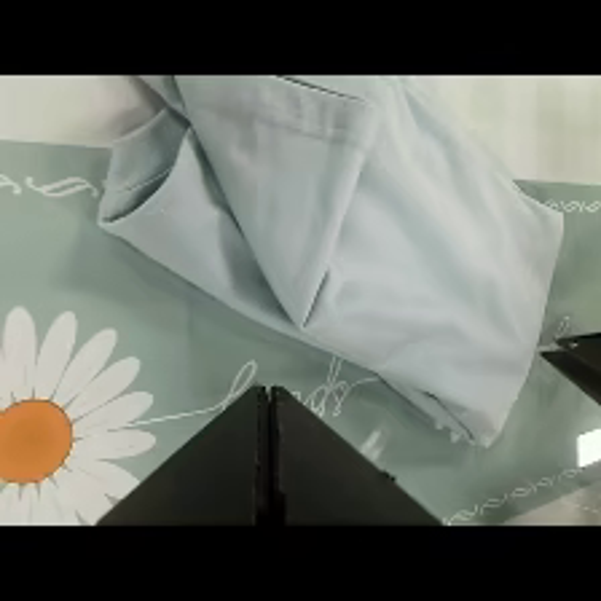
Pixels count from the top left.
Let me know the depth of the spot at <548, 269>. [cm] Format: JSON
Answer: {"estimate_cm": 49.6}
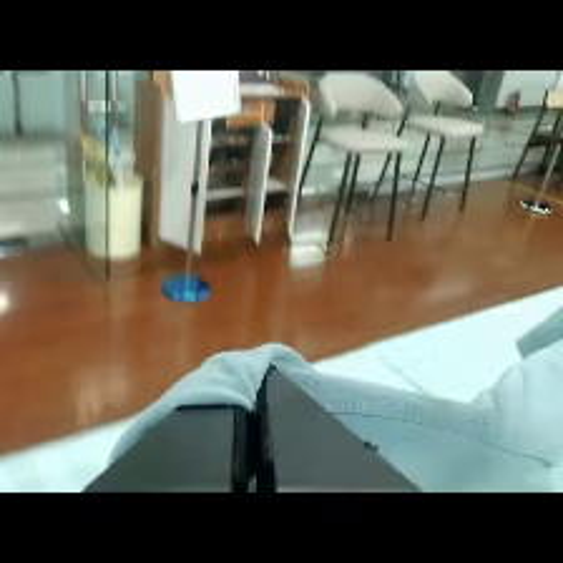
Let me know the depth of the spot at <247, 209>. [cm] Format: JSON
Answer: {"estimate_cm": 283.6}
